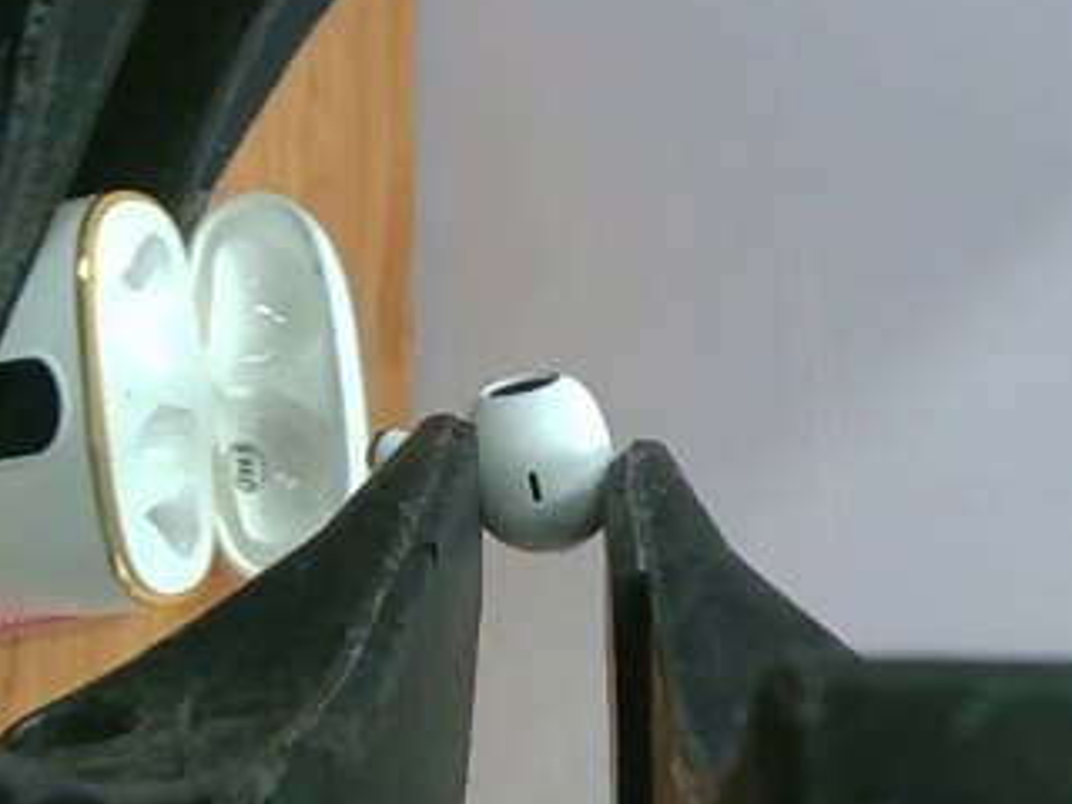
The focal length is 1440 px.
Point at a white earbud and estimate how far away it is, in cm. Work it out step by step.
Pixel: (537, 417)
Endpoints: (535, 377), (557, 550)
Span in the image = √((557 - 535)² + (550 - 377)²) = 174 px
Real span ≈ 1.7 cm
Depth = focal length · real span / span in the image = 1440 · 1.7 / 174 = 14.1 cm
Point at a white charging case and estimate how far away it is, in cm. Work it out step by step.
Pixel: (155, 443)
Endpoints: (157, 206), (157, 601)
Span in the image = 601 - 206 = 395 px
Real span ≈ 5.2 cm
Depth = focal length · real span / span in the image = 1440 · 5.2 / 395 = 19.0 cm
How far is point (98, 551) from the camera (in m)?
0.174
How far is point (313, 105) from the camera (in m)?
0.780
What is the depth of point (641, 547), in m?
0.109
